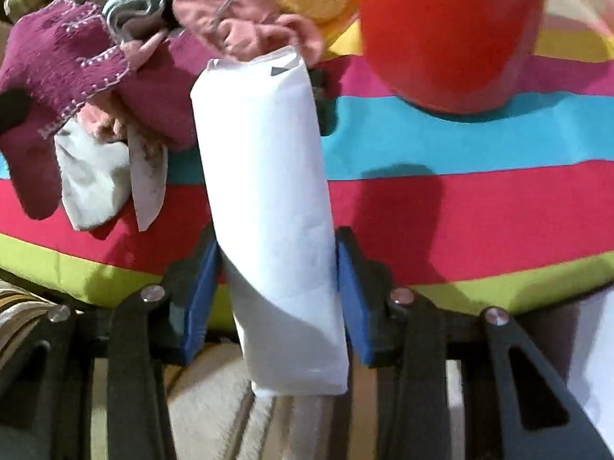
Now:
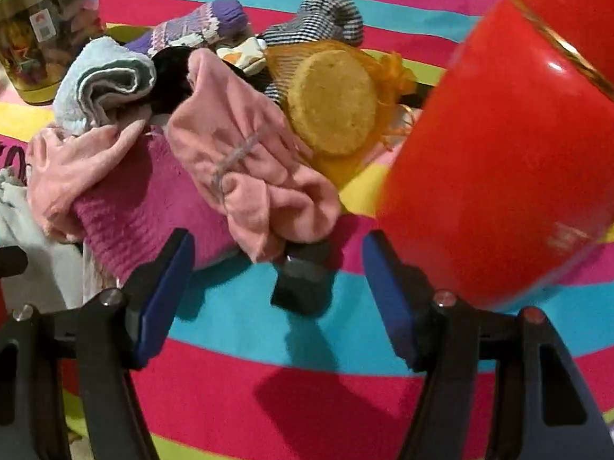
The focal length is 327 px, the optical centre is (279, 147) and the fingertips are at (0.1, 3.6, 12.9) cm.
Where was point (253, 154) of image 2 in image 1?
[237, 3]
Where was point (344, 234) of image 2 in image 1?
[340, 70]
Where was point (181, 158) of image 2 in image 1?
[187, 22]
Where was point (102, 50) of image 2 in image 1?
[119, 1]
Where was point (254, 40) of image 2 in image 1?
out of view
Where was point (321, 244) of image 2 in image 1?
[314, 70]
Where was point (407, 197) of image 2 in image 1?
[373, 23]
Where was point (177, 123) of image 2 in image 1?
out of view
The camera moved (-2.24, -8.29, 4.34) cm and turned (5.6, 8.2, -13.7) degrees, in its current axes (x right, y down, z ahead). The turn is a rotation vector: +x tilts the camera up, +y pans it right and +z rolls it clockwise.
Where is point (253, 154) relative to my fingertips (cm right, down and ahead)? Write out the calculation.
In image 1: (237, 3)
Lens distortion: too large to triangulate
Depth by eye ~ 15.4 cm
Right of the camera = (x - centre x) * depth / focal length = (253 - 279) * 15.4 / 327 = -1.2 cm
Down from the camera = (y - centre y) * depth / focal length = (154 - 147) * 15.4 / 327 = 0.3 cm
Offset = (right, down, depth) - fingertips = (-1.2, 0.3, 15.4) - (0.1, 3.6, 12.9) = (-1.3, -3.3, 2.5) cm
Between the fingers? no
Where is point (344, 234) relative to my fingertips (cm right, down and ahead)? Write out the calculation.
In image 1: (340, 70)
Lens distortion: small
Without the rotation = (340, 70) rotated by (-5.6, -8.2, 13.7) degrees = (304, 114)
Shift in y = 114 - 234 = -120 px
Pixels from centre = 114 - 147 = -33 px
Depth = (focal length * move down - pixels from centre * move ahead) / shift = (327 * (-8.29) - (-33) * 4.34) / (-120) = (-2710.83 - (-143.22)) / (-120) = -2567.61 / (-120) = 21.4 cm
Right of the camera ~ 4.5 cm
Down from the camera ~ 5.9 cm
Offset = (right, down, depth) - fingertips = (4.5, 5.9, 21.4) - (0.1, 3.6, 12.9) = (4.4, 2.3, 8.5) cm
Between the fingers? no
